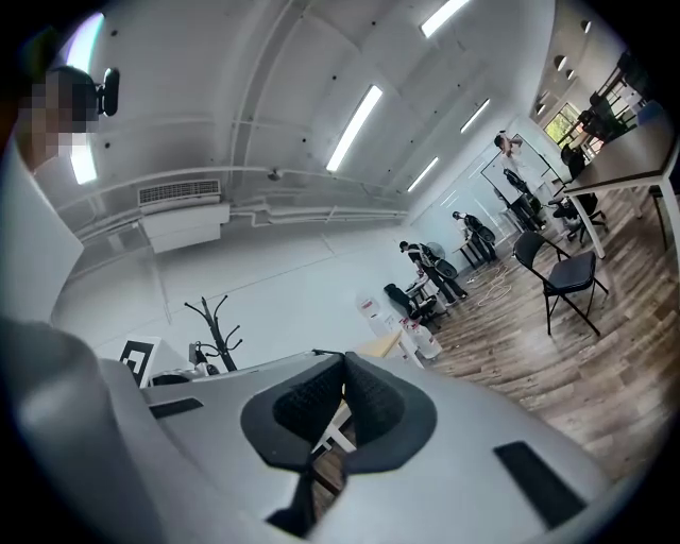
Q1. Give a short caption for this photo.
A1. Gripper's fisheye view of an office

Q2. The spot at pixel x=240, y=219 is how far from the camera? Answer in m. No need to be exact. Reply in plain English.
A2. It's 2.3 meters away.

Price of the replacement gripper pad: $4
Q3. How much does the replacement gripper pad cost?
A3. $4

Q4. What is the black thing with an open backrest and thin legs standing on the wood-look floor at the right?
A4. A folding chair

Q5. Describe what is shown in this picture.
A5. A tilted fisheye view from above a gripper shows a bright room with white walls, wood-look flooring, tables, chairs and several people in the background.

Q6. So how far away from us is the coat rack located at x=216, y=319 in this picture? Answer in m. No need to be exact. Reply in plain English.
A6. I'd estimate 0.9 meters.

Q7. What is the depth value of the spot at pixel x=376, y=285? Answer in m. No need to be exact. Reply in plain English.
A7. I'd say 3.2 meters.

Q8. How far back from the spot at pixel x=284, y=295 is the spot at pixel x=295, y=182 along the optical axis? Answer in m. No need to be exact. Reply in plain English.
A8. Approximately 0.7 meters.

